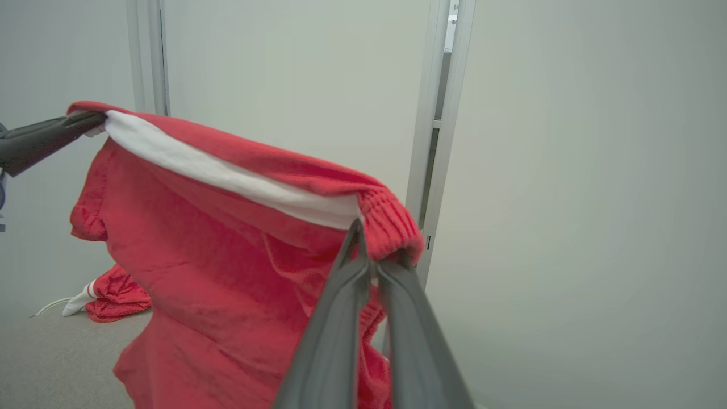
> What is the depth value of the spot at pixel (203,253)?
a. 12.1 cm b. 7.5 cm c. 19.3 cm d. 4.7 cm
c
> Can you estimate how far the spot at pixel (634,345) is from the bunched red cloth at (113,295)?
a. 30.4 cm b. 94.8 cm c. 53.7 cm
b
> depth from camera for the bunched red cloth at (113,295)
a. 117.7 cm b. 48.4 cm c. 75.5 cm d. 183.6 cm
b
> Which of the spot at pixel (522,172) and the spot at pixel (151,284) is at the front, depth-wise?
a. the spot at pixel (151,284) b. the spot at pixel (522,172)
a
> Can you estimate how far the spot at pixel (203,253) is from the spot at pixel (614,375)?
a. 240.6 cm b. 73.4 cm c. 40.5 cm d. 132.8 cm
b
